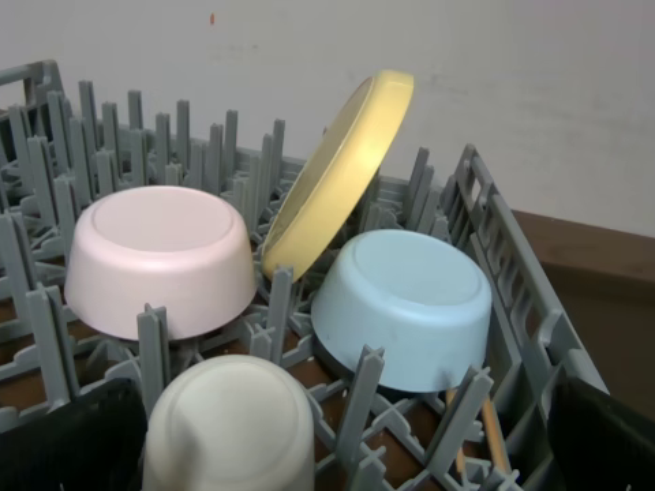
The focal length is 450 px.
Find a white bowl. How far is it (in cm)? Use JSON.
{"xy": [160, 251], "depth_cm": 24.2}
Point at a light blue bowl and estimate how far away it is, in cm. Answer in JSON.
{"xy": [401, 300], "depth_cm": 24.1}
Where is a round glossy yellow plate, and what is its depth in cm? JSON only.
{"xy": [339, 171], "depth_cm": 25.1}
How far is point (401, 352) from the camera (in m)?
0.241
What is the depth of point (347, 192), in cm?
25.0
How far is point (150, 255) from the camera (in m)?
0.238
